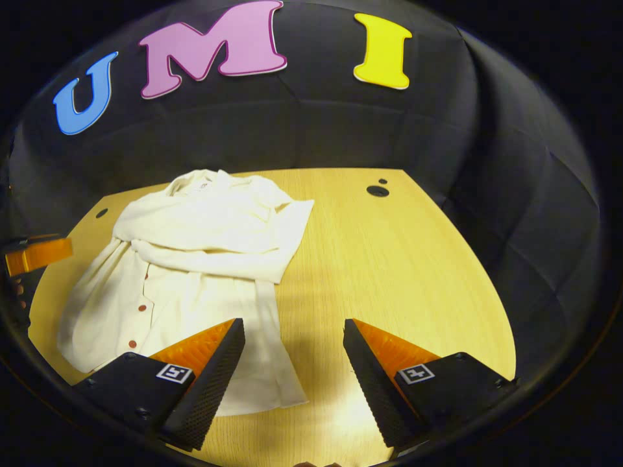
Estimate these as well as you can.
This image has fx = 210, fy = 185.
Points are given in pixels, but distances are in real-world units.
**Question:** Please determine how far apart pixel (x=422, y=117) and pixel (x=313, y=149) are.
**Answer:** about 0.358 meters

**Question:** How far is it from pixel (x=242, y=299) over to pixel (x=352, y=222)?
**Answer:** about 0.247 meters

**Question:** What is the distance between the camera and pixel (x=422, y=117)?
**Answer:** about 0.453 meters

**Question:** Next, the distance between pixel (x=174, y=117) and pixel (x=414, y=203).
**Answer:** about 0.636 meters

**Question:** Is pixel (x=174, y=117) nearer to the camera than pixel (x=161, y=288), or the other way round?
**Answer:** pixel (x=161, y=288)

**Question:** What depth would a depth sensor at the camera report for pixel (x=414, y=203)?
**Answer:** about 0.440 meters

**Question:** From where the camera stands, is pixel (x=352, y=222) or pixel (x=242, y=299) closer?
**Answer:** pixel (x=242, y=299)

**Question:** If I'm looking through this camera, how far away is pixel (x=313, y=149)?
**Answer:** about 0.524 meters

